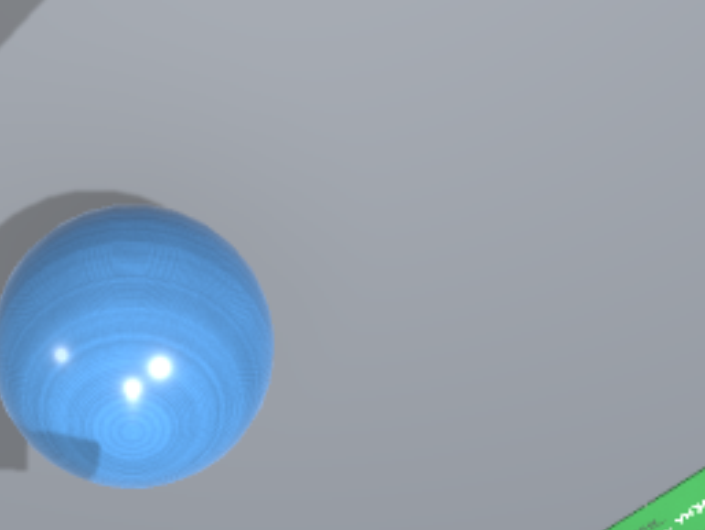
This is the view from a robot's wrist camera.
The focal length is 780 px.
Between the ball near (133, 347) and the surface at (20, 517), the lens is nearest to the ball near (133, 347).
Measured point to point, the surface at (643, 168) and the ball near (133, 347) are 0.143 m apart.
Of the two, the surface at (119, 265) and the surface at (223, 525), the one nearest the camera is the surface at (119, 265).
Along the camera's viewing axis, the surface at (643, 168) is 0.224 m out.
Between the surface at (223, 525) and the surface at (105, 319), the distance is 0.128 m.
